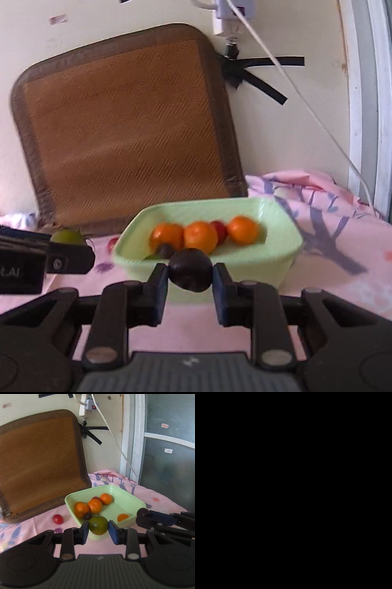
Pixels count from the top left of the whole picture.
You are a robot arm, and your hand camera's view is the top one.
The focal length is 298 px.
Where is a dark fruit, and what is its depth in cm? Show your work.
Pixel: (190, 269)
Edges: (189, 249), (191, 292)
Span in the image = sqrt((191 - 189)^2 + (292 - 249)^2) = 43 px
Real span ≈ 2.0 cm
Distance from the camera = focal length * real span / span in the image = 298 * 2.0 / 43 = 13.9 cm
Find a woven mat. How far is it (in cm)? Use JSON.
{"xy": [128, 136], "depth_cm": 48.3}
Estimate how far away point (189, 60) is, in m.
0.45
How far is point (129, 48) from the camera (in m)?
0.44
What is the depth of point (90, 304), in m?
0.08
